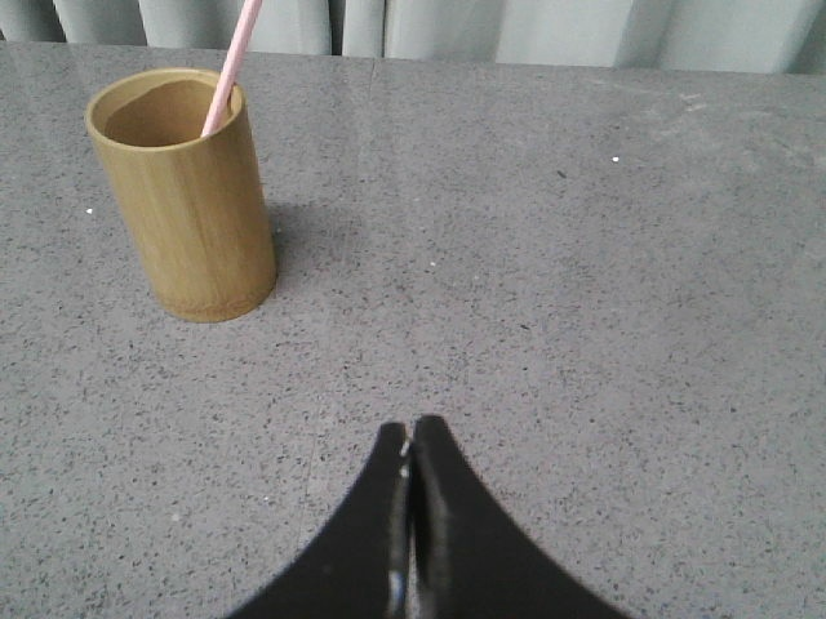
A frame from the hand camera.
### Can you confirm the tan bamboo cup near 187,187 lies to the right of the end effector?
nope

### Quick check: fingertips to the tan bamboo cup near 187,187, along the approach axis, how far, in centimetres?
Estimated 22.0 cm.

